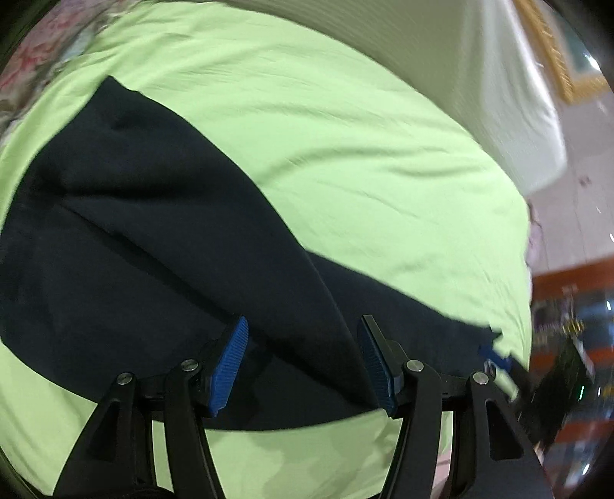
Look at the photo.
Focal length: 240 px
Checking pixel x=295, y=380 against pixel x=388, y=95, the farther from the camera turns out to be pixel x=388, y=95.
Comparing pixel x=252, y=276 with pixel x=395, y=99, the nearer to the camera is pixel x=252, y=276.
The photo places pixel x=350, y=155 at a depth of 0.25m.
